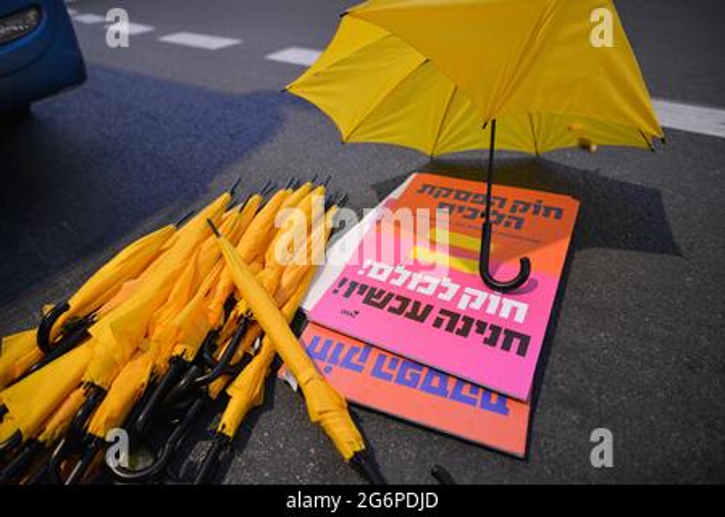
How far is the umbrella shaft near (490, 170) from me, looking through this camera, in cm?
165 centimeters
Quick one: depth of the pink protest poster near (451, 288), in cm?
165 centimeters
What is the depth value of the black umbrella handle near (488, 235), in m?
1.66 meters
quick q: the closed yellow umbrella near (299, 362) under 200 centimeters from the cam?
yes
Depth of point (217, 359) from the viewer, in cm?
145 centimeters
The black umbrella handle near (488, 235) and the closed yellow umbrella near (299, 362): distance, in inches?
24 inches
